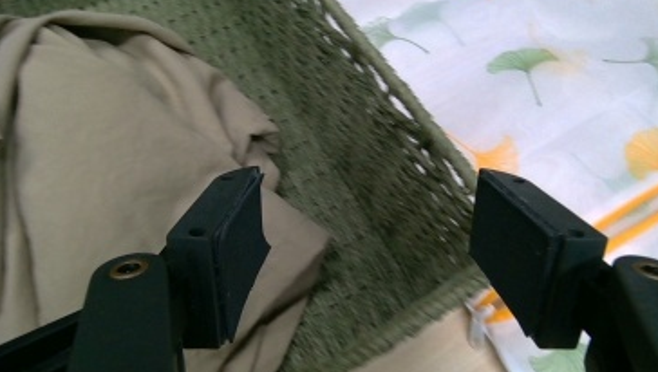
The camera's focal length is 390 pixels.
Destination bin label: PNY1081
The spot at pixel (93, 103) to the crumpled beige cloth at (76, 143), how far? 0.8 inches
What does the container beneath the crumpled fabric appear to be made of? It appears to be made of a woven or knitted, textile-like material.
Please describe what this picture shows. The picture shows two black gripper fingers above a green woven basket-like container holding a crumpled beige cloth, beside a white covering with a green and yellow leaf pattern.
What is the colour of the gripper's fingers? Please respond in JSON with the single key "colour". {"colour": "black"}
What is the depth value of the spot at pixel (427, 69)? 12.3 inches
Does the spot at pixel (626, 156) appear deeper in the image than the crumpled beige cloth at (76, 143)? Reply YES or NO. YES
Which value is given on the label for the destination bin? PNY1081
